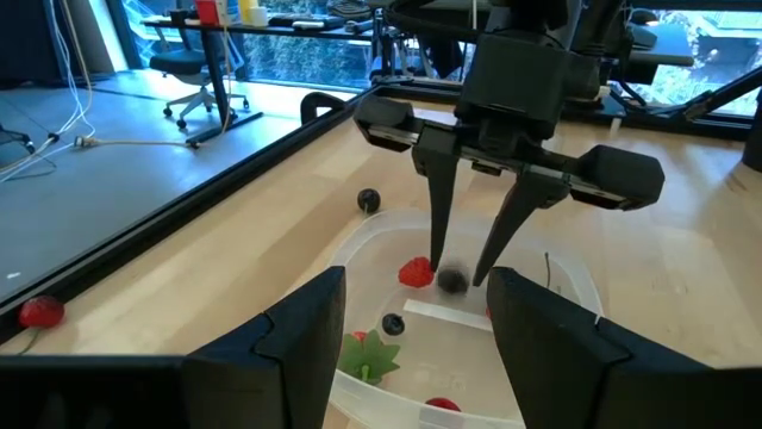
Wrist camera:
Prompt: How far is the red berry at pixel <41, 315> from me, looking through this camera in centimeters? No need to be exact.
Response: 26 centimetres

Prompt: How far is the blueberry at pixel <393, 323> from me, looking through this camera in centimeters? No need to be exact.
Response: 26 centimetres

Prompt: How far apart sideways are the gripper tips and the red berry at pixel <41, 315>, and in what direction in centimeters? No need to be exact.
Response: Left by 24 centimetres

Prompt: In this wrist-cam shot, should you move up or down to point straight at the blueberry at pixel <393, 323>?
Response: Down

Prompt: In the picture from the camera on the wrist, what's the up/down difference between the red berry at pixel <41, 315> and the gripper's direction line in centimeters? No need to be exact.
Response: Down by 9 centimetres

